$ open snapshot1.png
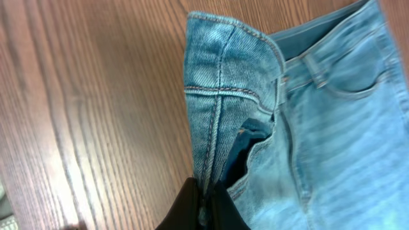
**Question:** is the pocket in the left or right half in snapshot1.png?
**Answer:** right

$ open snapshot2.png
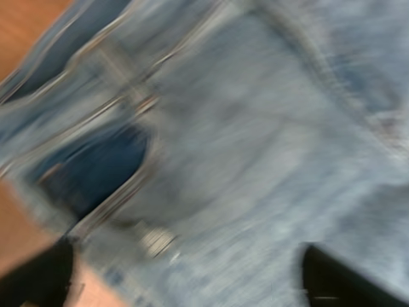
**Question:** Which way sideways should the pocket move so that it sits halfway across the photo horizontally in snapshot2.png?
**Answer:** right

